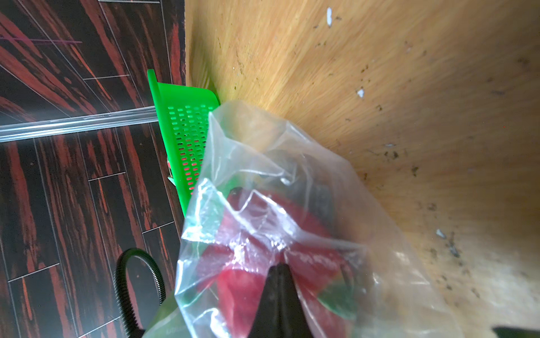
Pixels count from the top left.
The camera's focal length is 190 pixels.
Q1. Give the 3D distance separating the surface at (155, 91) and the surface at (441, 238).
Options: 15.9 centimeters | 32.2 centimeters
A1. 32.2 centimeters

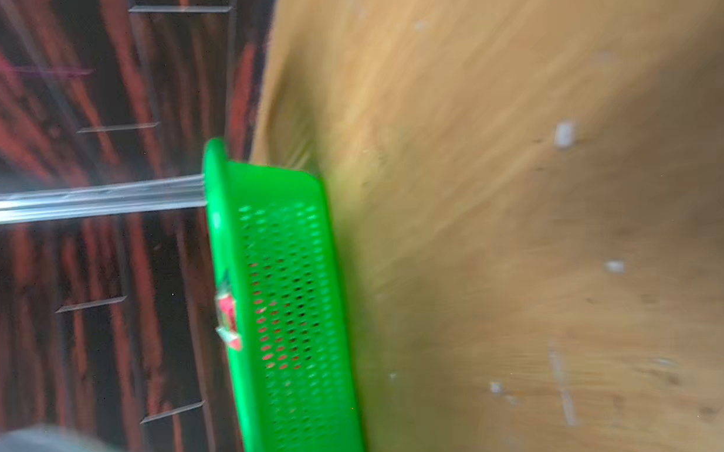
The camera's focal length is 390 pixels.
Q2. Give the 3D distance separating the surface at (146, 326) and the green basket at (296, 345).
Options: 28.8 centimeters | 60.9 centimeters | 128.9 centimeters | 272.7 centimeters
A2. 60.9 centimeters

